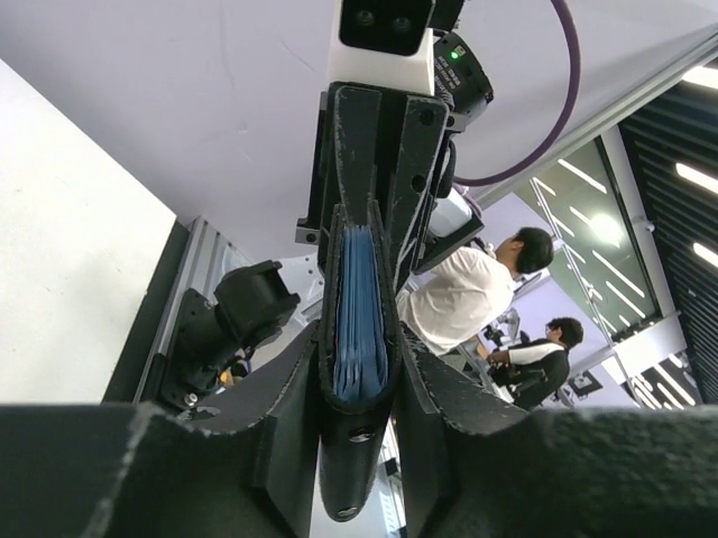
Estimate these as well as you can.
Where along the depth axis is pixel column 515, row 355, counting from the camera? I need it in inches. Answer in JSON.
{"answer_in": 123.2}
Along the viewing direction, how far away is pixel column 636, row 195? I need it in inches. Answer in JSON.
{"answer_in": 161.9}
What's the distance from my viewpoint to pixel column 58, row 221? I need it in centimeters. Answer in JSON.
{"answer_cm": 48.7}
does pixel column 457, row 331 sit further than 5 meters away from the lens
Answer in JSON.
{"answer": false}
